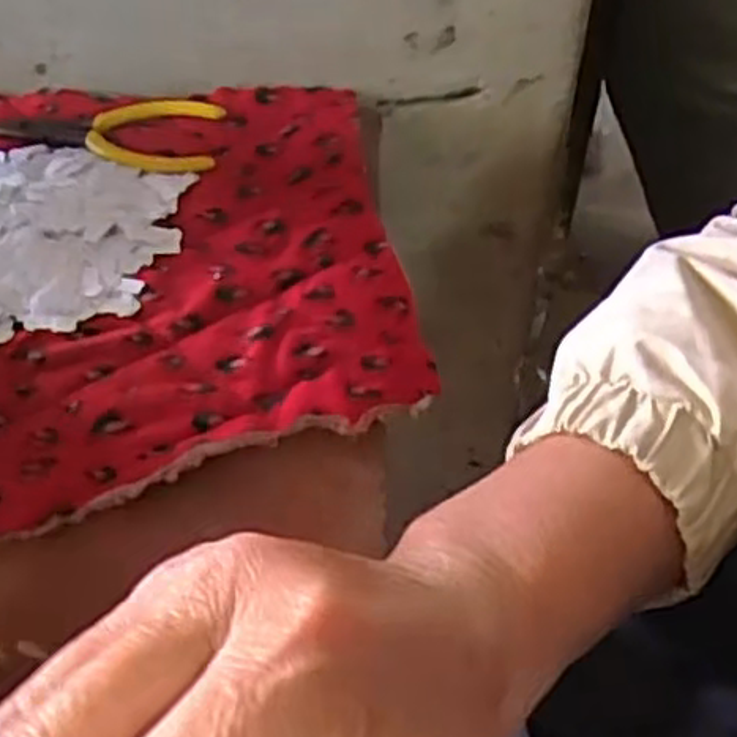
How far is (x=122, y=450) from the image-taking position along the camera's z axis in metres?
0.379

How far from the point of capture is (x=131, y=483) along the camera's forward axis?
37.2 centimetres

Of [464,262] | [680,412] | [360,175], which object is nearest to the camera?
[680,412]

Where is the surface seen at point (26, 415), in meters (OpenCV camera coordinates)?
(-0.129, 0.017, 0.390)

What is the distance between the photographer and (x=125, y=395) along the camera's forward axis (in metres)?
0.396

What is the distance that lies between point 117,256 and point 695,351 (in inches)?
9.81

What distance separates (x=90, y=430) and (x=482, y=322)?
0.332m

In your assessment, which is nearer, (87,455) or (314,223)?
(87,455)

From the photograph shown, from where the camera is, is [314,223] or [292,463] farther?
[314,223]

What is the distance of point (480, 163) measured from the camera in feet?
1.847

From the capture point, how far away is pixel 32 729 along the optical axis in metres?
0.184

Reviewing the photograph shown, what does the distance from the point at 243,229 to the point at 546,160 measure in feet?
0.648

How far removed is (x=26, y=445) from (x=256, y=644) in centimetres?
22.0

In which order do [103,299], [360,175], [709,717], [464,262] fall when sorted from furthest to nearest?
[464,262]
[360,175]
[103,299]
[709,717]

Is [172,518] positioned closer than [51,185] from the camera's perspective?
Yes

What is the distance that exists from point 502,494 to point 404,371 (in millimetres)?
123

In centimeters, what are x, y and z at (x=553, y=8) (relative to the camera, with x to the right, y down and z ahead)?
(9.1, -17.7, 49.4)

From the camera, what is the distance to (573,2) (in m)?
0.491

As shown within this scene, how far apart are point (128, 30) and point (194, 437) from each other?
228 millimetres

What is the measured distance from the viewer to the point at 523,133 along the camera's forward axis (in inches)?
21.67

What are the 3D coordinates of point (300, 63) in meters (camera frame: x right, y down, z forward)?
(-0.034, -0.155, 0.514)

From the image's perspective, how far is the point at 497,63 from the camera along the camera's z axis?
51.9 cm

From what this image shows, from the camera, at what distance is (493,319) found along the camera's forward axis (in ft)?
2.173
